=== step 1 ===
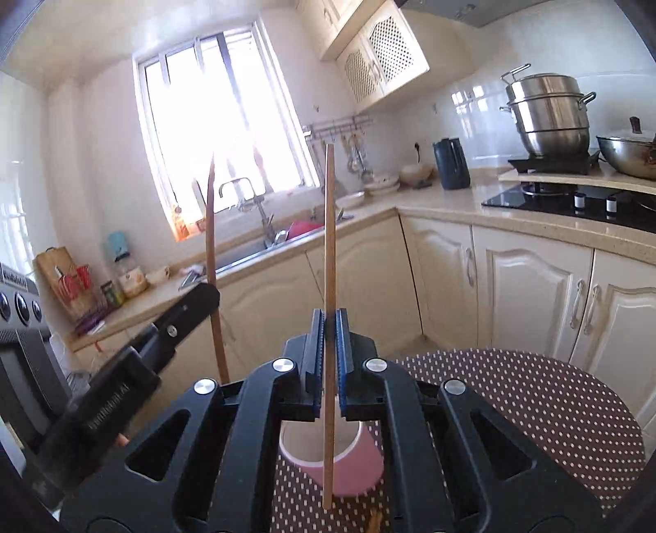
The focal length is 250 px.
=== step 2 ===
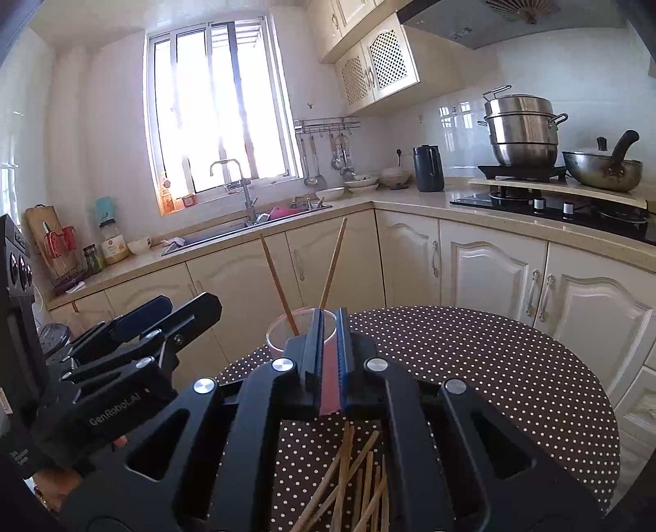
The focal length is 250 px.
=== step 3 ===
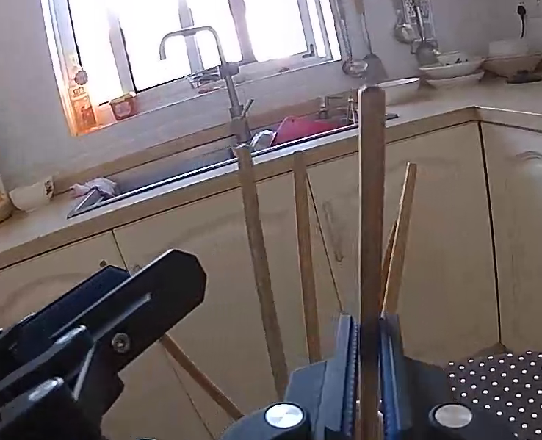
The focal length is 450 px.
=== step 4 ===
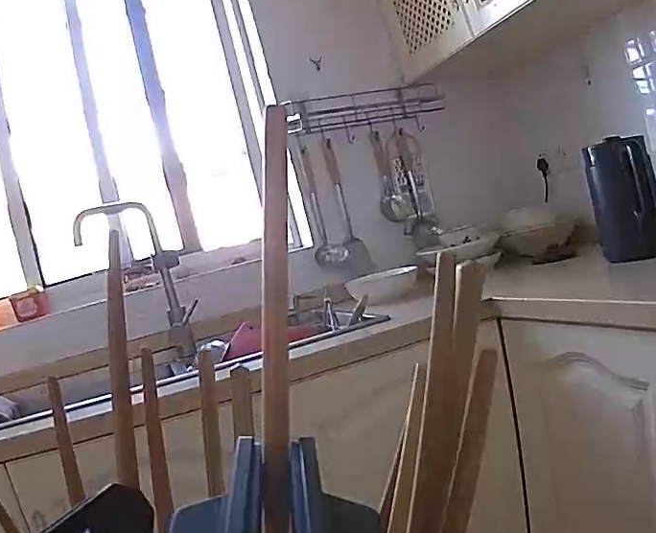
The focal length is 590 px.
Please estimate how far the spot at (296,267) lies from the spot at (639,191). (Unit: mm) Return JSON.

{"answer_mm": 835}

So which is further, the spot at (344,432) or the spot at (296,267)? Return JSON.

{"answer": "spot at (296,267)"}

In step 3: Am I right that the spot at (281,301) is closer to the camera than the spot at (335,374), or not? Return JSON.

{"answer": false}

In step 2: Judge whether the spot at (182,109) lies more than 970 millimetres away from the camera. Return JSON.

{"answer": true}

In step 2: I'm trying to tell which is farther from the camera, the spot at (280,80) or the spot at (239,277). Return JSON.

{"answer": "spot at (280,80)"}

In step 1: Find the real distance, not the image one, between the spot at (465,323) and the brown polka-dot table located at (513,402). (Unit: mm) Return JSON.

{"answer_mm": 729}

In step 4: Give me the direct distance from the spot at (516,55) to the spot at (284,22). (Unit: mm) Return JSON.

{"answer_mm": 625}

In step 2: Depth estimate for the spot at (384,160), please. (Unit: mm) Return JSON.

{"answer_mm": 1714}

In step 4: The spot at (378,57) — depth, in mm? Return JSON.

{"answer_mm": 1583}

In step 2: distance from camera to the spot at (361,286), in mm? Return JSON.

{"answer_mm": 1205}

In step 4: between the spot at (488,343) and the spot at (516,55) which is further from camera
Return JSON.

{"answer": "spot at (516,55)"}

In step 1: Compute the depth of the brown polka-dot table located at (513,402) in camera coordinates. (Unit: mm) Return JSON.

{"answer_mm": 208}

